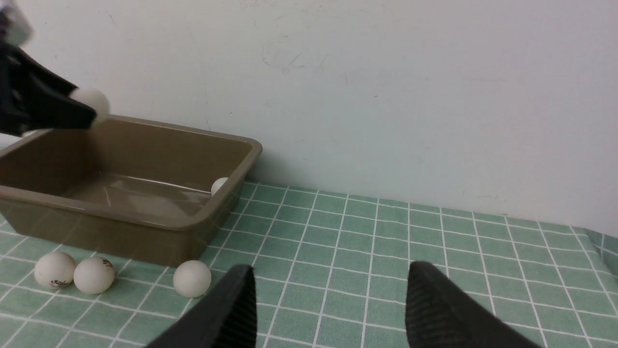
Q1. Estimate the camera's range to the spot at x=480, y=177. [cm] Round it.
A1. About 65cm.

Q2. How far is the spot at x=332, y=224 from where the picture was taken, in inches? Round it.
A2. The spot at x=332, y=224 sits about 25in away.

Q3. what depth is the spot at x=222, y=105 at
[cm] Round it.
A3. Close to 66cm.

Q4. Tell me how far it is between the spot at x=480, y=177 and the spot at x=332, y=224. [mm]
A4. approx 230mm

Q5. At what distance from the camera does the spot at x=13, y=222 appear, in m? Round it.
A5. It's 0.54m away.

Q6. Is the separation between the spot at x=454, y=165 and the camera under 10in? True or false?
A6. false

